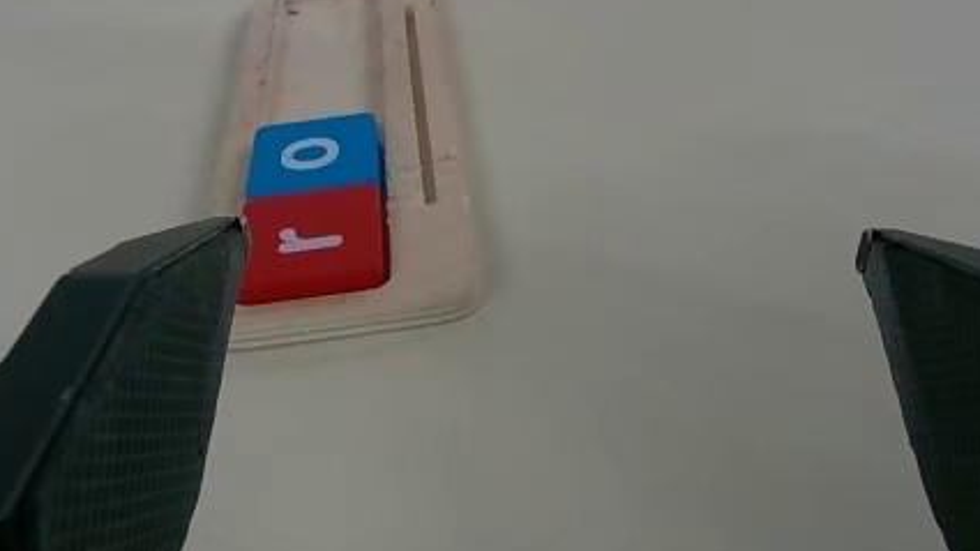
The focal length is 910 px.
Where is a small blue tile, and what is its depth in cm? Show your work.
Location: (333, 151)
Opposite edges: (250, 163), (378, 147)
Apparent span = √((378 − 250)² + (163 − 147)²) = 129 px
Real span ≈ 3.2 cm
Distance from the camera = focal length × real span / apparent span = 910 × 3.2 / 129 = 22.6 cm
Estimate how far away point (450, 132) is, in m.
0.244
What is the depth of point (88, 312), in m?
0.070
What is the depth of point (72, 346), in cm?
6.7
